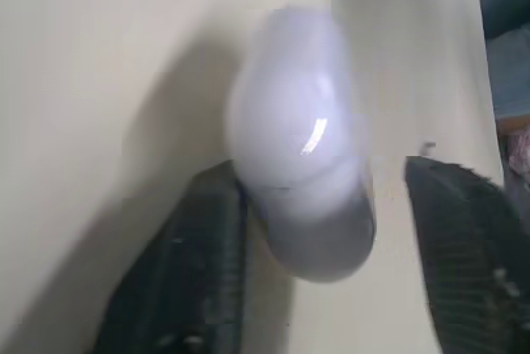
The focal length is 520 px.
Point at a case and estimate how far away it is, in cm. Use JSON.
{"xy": [300, 142], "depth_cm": 7.4}
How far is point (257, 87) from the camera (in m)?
0.075
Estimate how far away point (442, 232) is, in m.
0.077
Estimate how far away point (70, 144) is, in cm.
8.0
